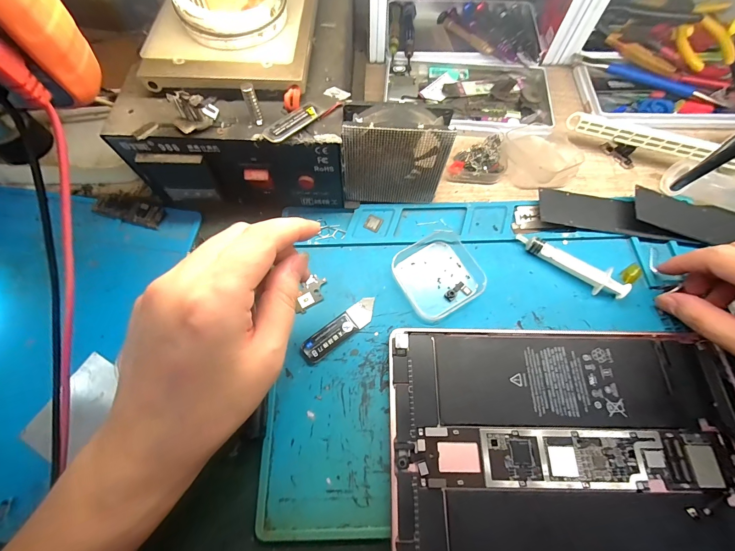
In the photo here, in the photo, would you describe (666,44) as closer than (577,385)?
No

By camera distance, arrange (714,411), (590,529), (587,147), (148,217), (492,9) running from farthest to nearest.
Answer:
1. (492,9)
2. (587,147)
3. (148,217)
4. (714,411)
5. (590,529)

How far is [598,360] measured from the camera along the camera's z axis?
238mm

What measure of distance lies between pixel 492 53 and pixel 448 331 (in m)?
0.32

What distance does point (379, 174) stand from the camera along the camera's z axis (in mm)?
260

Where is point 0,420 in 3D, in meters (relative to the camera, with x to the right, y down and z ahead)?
(-0.260, 0.103, 0.225)

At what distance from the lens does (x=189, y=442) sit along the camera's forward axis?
5.64 inches

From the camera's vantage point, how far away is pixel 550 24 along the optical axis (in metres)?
0.35

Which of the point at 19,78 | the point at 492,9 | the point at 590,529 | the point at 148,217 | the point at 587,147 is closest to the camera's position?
the point at 19,78

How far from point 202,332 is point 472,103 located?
0.35m

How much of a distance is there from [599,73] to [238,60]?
38.0 centimetres

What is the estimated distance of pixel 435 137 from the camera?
226 mm

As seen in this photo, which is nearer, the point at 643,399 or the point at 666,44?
the point at 643,399

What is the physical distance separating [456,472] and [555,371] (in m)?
0.10

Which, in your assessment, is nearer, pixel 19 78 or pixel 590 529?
pixel 19 78

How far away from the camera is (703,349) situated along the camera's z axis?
9.42 inches

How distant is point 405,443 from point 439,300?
10.9 centimetres

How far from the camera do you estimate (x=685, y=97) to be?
1.105ft

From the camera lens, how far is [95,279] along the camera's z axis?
0.26 metres

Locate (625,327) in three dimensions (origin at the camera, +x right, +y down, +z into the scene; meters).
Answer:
(0.202, 0.041, 0.250)

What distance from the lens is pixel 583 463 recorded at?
0.21 meters

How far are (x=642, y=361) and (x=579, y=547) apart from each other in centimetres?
13.4

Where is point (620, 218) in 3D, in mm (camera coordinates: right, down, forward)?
(228, -52, 288)
